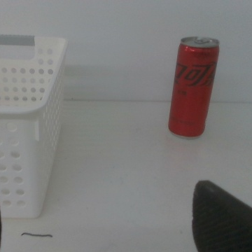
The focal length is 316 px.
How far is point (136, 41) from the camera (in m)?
0.583
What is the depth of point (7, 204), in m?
0.343
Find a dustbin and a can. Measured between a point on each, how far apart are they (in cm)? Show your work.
Dustbin: at (37, 133), depth ~ 28.6 cm
Can: at (194, 87), depth ~ 45.5 cm
Gap across the image ~ 20.8 cm
Depth gap = 45.5 - 28.6 = 16.9 cm
Total distance = sqrt(gap across the image**2 + depth gap**2) = sqrt(20.8**2 + 16.9**2) = 26.8 cm
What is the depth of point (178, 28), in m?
0.570
